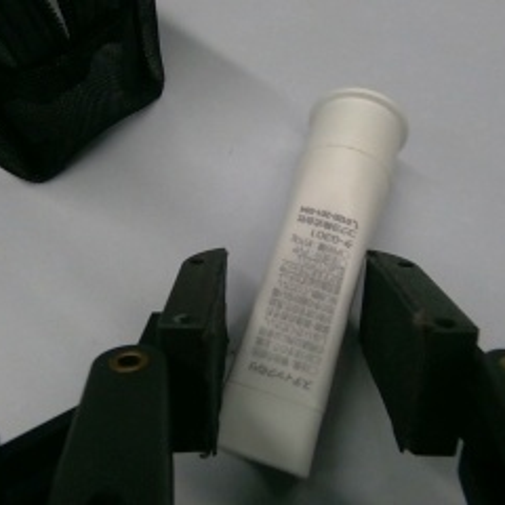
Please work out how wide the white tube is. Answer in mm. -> Approximately 18 mm
